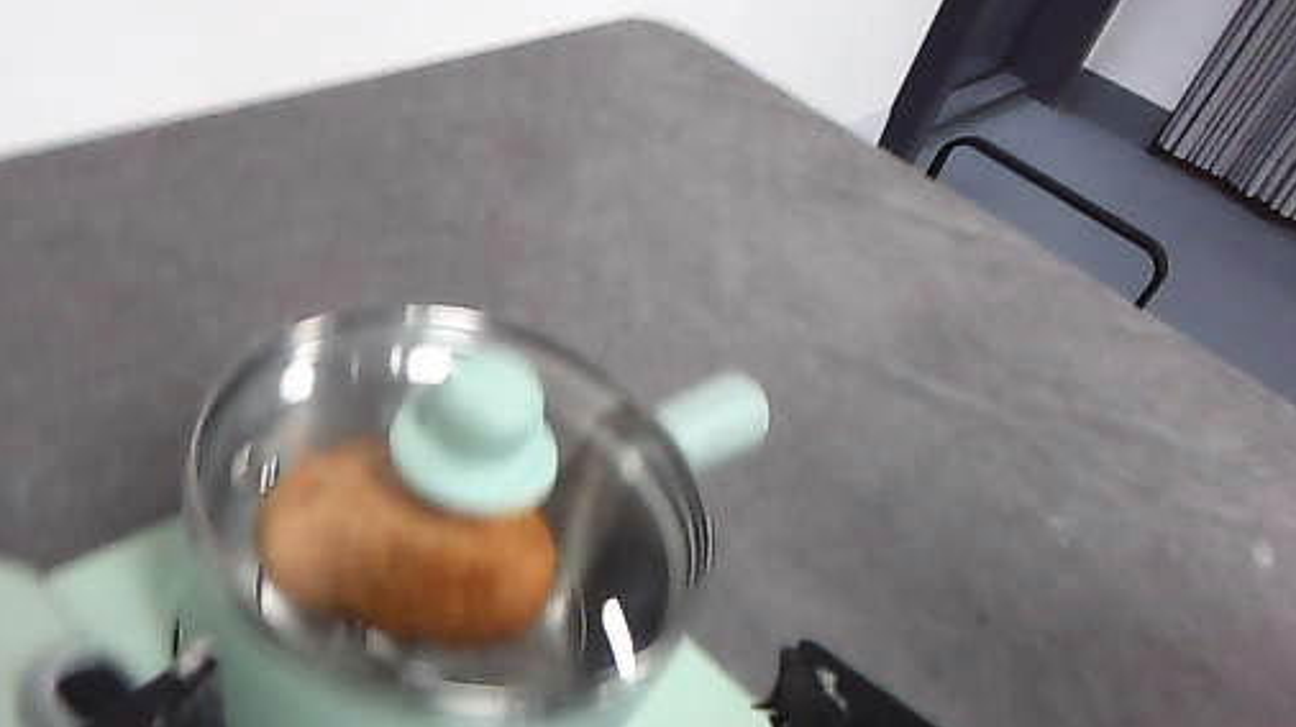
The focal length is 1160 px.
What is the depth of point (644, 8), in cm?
101.9
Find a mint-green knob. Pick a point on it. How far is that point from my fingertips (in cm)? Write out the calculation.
Where the fingertips would meet: pixel (512, 684), depth ≈ 12.3 cm
Mint-green knob: pixel (475, 449), depth ≈ 32.0 cm
Ahead = object depth - fingertip depth = 32.0 - 12.3 = 19.7 cm
Right of the fingertips ≈ -0.9 cm
Down from the fingertips ≈ -1.8 cm
Total distance = sqrt(ahead^2 + right^2 + down^2) = sqrt(19.7^2 + (-0.9)^2 + (-1.8)^2) = 19.8 cm
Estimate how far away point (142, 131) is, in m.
0.70
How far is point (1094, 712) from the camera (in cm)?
53.7
